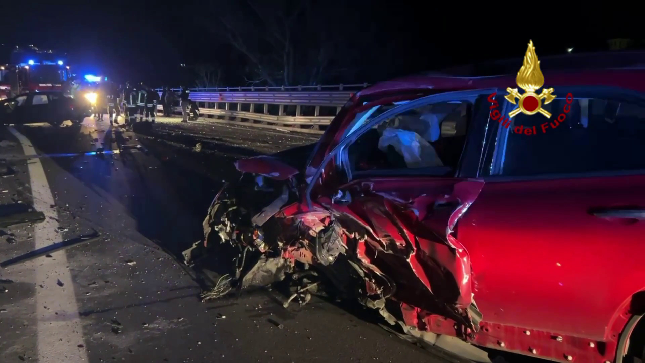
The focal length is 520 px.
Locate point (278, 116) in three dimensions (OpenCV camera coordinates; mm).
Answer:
(-1600, -2384, 19016)

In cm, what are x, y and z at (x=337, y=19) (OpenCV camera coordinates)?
(94, -1024, 3294)

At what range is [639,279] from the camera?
2.35 m

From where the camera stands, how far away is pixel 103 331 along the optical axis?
11.8 ft

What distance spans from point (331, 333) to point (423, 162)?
131 centimetres

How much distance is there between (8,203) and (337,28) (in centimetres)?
2869

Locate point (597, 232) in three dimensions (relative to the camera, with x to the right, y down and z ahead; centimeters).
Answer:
(128, 23, 242)

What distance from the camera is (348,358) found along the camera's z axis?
3256 millimetres

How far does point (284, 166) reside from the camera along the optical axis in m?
3.84

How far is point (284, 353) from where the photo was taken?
3312 mm

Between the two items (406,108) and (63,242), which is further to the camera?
(63,242)

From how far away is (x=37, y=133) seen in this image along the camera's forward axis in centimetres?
1574

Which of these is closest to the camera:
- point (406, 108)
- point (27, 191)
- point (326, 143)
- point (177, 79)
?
point (406, 108)

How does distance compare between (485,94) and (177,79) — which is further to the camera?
(177,79)

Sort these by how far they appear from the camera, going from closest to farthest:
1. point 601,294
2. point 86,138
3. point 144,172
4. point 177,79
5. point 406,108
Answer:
point 601,294
point 406,108
point 144,172
point 86,138
point 177,79

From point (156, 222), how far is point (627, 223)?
496 centimetres

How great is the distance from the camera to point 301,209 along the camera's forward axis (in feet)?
11.5

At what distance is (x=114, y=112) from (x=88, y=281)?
17.8m

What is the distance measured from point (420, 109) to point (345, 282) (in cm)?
137

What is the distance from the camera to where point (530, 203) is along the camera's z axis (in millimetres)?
2609

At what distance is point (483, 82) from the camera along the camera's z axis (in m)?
2.92

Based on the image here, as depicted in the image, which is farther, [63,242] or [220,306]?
[63,242]

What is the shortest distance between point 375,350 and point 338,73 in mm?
34149
